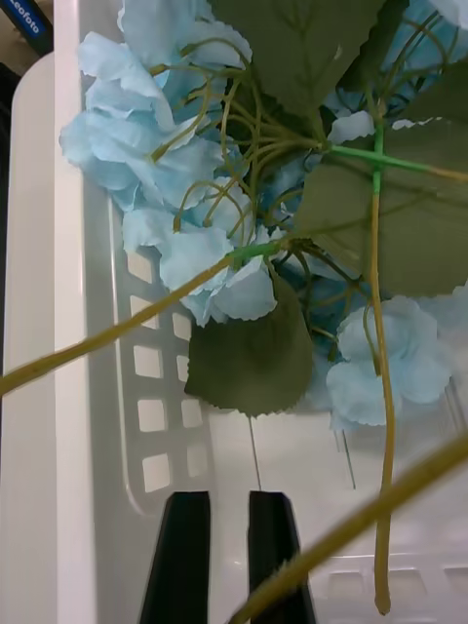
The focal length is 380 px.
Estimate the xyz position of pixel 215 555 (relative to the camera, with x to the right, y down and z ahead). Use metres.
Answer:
(-0.009, 0.134, 0.209)

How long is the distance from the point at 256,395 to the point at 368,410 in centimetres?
5.9

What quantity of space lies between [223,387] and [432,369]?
105 mm

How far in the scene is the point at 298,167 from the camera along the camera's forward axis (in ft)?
0.668

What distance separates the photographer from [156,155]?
0.179 meters

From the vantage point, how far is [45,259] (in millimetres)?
307

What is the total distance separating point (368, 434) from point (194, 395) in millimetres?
98

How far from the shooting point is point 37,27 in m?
0.480

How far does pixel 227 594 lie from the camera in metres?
0.182

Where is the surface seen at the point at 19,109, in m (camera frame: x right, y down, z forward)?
(-0.201, -0.192, 0.358)

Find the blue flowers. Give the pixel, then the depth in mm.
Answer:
(166, 167), 184 mm

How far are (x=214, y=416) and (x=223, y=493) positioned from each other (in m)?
0.043

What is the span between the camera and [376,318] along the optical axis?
0.165m

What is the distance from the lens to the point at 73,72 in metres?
0.187

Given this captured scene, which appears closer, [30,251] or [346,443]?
[346,443]

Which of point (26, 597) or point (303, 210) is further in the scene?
point (26, 597)

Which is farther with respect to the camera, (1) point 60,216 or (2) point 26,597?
(2) point 26,597

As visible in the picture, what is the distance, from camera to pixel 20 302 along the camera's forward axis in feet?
0.998
